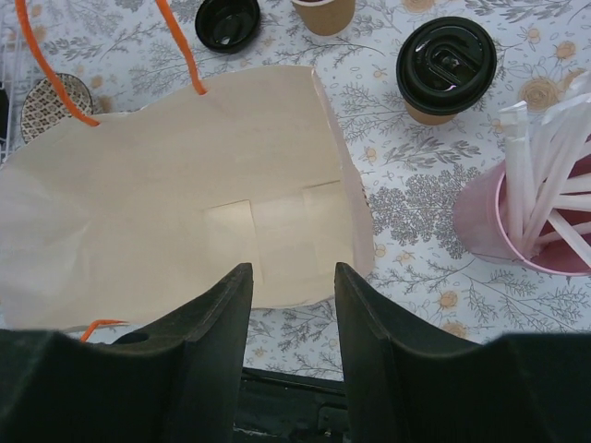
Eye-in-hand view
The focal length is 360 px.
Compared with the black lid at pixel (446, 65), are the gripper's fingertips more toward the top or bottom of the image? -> Bottom.
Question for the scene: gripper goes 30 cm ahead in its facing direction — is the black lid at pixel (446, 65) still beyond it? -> No.
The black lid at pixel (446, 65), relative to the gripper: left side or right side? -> Right.
